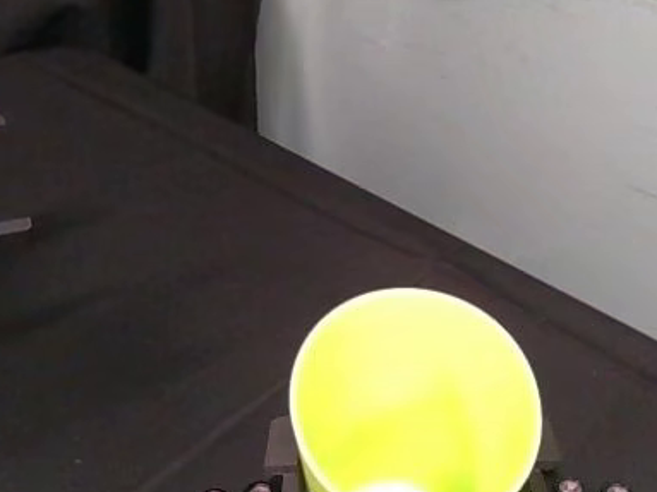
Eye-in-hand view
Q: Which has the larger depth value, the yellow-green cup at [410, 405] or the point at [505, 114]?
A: the point at [505, 114]
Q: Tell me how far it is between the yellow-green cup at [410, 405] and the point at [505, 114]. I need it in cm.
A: 62.7 centimeters
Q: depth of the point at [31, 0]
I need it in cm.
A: 76.9 centimeters
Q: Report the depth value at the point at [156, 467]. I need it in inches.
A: 14.2 inches
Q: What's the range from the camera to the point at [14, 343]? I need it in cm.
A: 43.0 centimeters
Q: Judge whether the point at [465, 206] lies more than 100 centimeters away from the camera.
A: no
